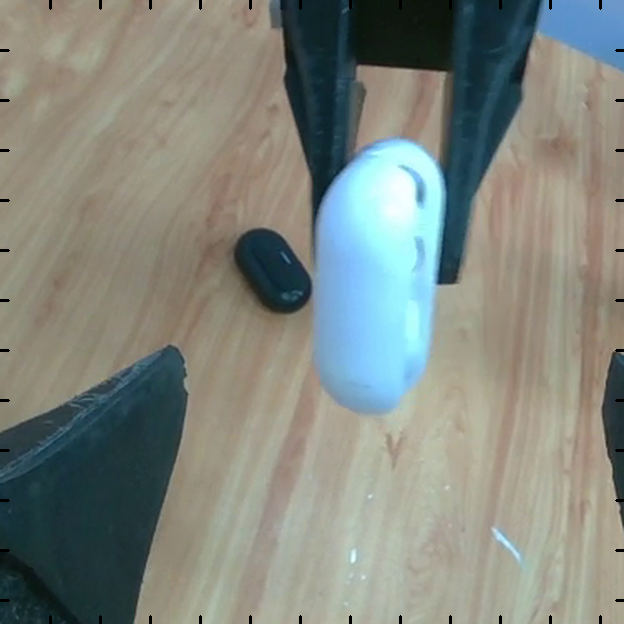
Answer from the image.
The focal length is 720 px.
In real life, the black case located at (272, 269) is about 6.5 cm long.
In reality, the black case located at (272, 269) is 3.8 cm wide.
